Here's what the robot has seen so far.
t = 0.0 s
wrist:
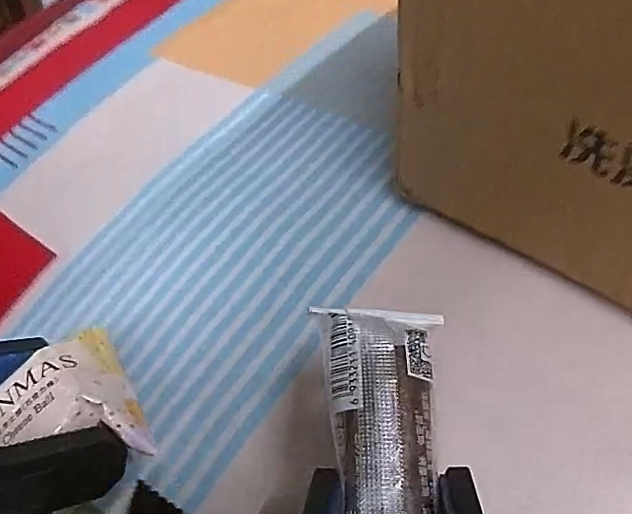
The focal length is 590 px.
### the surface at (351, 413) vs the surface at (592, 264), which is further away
surface at (592, 264)

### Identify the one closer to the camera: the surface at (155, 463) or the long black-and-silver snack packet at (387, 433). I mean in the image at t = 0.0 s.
long black-and-silver snack packet at (387, 433)

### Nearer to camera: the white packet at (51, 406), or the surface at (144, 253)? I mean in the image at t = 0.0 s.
white packet at (51, 406)

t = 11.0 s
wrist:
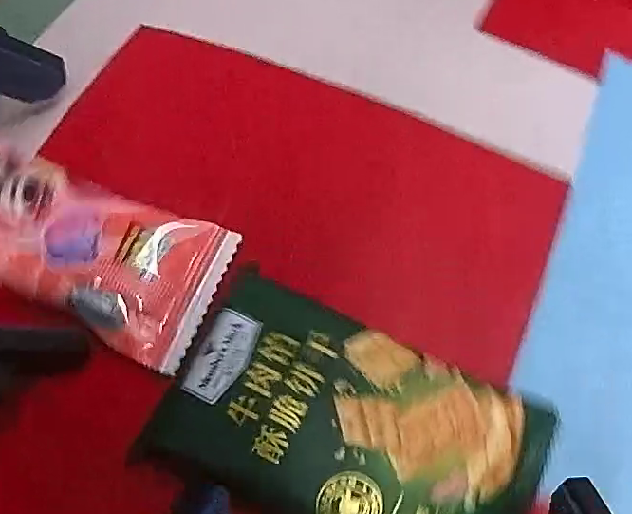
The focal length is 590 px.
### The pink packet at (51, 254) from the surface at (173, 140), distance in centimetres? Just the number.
5.0

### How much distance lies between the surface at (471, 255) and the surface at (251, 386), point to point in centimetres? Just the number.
6.8

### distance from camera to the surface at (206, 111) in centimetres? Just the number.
17.2

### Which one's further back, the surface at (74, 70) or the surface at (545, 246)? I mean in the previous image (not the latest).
surface at (74, 70)

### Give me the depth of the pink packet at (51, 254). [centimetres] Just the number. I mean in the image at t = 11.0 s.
13.9

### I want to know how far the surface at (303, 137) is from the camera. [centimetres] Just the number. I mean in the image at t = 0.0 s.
23.3

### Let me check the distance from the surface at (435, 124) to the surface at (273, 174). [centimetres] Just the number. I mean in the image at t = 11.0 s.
5.1

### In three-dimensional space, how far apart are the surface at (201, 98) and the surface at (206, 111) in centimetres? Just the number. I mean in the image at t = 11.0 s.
0.6

